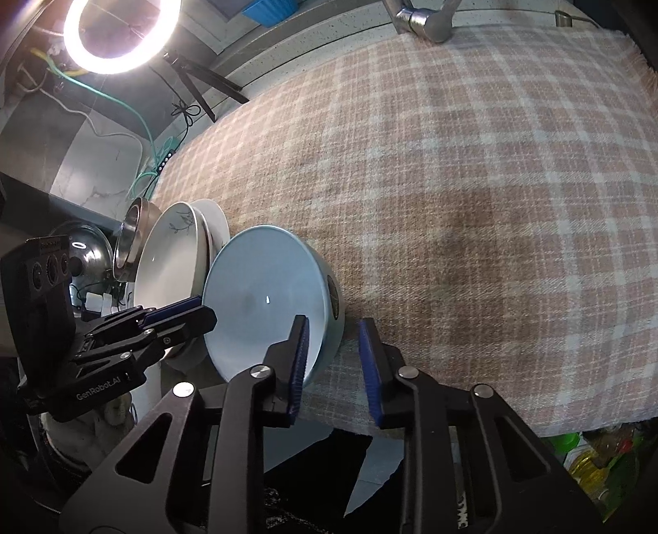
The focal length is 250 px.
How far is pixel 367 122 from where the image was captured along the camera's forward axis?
21.3cm

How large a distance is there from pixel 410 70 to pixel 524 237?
0.676 ft

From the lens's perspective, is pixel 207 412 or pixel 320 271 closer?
pixel 207 412

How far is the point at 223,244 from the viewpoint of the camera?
0.746 ft

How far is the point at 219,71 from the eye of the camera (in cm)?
41.8

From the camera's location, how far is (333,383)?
17.1cm

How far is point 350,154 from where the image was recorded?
214 mm

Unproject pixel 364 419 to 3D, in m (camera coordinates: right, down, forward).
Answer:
(0.024, 0.113, 0.154)

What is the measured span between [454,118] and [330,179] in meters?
0.12

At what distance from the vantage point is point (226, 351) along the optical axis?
0.540ft

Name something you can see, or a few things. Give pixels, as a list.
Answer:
- steel bowl (131, 234)
- glowing ring light (119, 32)

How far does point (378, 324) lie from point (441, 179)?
0.12 meters

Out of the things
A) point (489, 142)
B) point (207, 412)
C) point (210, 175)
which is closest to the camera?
point (207, 412)

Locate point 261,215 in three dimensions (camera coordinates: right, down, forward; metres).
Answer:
(-0.070, -0.046, 0.249)

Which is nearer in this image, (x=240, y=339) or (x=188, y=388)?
(x=188, y=388)

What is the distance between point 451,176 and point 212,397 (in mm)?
193

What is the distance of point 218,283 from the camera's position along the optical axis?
0.578 ft

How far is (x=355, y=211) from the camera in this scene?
0.650 ft
